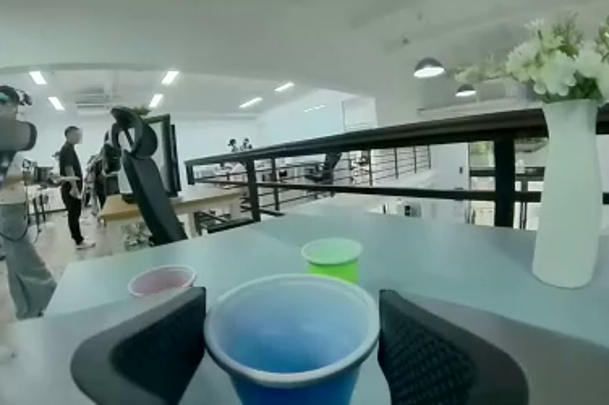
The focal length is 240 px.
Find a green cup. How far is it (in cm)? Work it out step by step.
Position in the image: (329, 256)
Opposite edges: (301, 253), (357, 262)
Apparent size = √((357 − 301)² + (262 − 253)²) = 57 px
True size ≈ 6.6 cm
Distance = focal length × true size / apparent size = 240 × 6.6 / 57 = 27.8 cm
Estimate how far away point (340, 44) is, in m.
4.347
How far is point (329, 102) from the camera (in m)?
5.806
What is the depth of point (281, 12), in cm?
346.8
